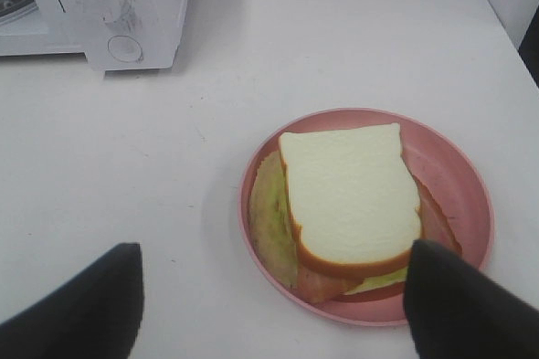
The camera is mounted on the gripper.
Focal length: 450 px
### How far must the arm move sideways so the gripper is aligned with the round pink plate at 457,174? Measure in cm. A rough figure will do.
right: 17 cm

### How far should the end effector advance along its axis to be level with the round pink plate at 457,174? Measure in cm. A rough figure will do.
27 cm

### pointing line of jaws within 4.6 cm of the sandwich at 347,195
(Y/N)
N

